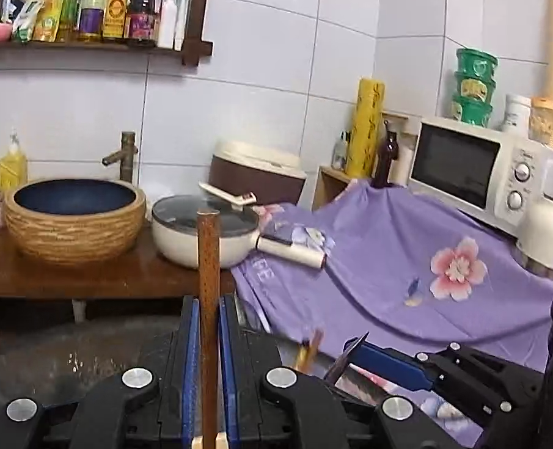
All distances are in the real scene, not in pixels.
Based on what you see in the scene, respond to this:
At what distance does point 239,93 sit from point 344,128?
0.474 meters

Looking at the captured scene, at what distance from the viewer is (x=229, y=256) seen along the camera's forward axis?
3.004 feet

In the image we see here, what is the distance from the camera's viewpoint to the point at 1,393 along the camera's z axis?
408mm

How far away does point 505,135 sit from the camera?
2.771 feet

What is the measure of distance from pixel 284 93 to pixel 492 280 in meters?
0.932

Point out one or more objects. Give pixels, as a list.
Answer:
- glass table (65, 366)

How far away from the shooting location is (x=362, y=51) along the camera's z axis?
1.380m

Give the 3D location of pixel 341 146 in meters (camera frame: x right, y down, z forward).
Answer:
(0.259, -0.301, 1.436)

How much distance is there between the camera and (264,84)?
49.52 inches

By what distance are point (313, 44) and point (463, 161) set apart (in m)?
0.694

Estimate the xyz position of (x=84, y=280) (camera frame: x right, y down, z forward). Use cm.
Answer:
(-43.2, 13.3, 76.8)

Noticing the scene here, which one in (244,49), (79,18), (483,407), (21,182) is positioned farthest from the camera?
(244,49)

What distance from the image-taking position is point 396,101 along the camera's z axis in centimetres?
132.7

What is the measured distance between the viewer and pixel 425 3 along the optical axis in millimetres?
1127

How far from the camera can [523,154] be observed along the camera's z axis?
79.8 cm

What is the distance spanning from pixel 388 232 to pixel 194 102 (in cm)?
74.3

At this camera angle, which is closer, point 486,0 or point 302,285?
point 302,285

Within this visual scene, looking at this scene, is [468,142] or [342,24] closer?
[468,142]
